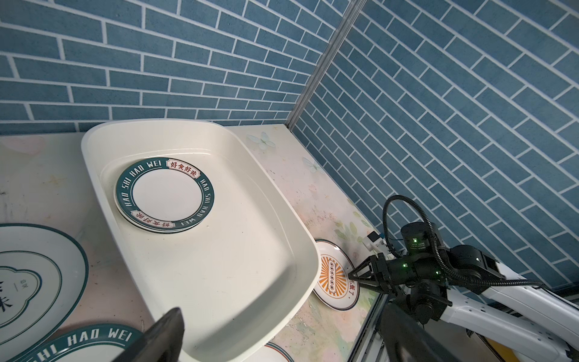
To line the gripper up with the plate at column 43, row 258, it needs to move 14 inches left.
The approach-axis offset between the TCP and the plate at column 43, row 258 is 7 inches.
